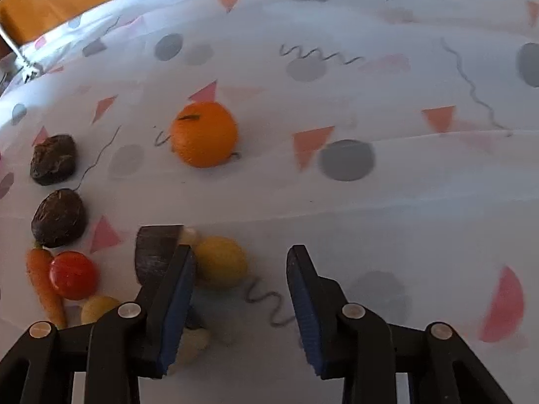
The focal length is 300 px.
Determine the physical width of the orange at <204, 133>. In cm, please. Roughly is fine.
About 4 centimetres.
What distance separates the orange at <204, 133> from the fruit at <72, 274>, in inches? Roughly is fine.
About 4 inches.
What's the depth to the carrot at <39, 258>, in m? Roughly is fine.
About 0.15 metres.
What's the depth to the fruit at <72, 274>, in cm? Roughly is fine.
About 14 centimetres.
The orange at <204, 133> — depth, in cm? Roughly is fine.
About 16 centimetres.
